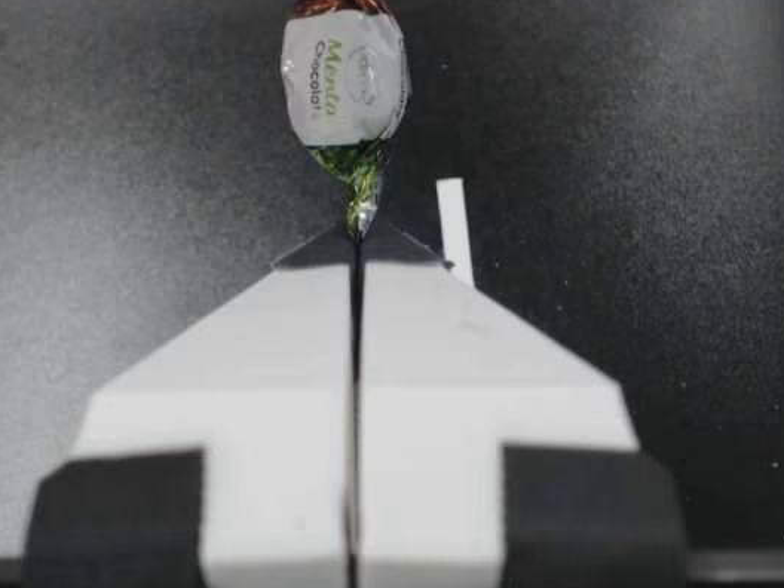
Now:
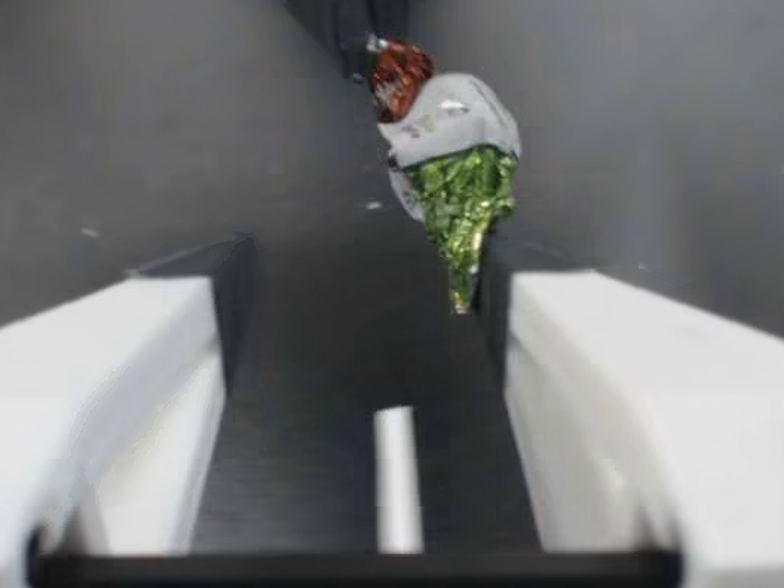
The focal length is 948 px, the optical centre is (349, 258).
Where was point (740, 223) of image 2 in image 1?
out of view
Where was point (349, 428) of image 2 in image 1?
[407, 202]
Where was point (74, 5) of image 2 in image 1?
out of view
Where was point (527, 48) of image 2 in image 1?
out of view
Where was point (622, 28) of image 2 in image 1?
out of view
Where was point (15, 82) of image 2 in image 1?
out of view
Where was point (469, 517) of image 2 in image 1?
[533, 294]
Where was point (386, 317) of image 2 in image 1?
[443, 79]
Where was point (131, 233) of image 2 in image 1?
out of view
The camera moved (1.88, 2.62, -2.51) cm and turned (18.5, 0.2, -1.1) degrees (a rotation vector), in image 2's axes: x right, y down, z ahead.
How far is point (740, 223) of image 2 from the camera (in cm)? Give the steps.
In image 1: out of view, so can't triangulate
Estimated depth ≈ 39.5 cm
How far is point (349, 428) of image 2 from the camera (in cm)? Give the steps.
In image 1: (407, 202)
Lens distortion: small
With the camera's turn undone = (407, 202) rotated by (-18.5, -0.2, 1.1) degrees = (404, 515)
Shift in y = 515 − 428 = 87 px
Pixels from centre = 515 − 258 = 257 px
Depth = (focal length × move down − pixels from centre × move ahead) / shift = (948 × 2.62 − 257 × (-2.51)) / 87 = (2483.76 − (-645.07)) / 87 = 3128.83 / 87 = 36.0 cm
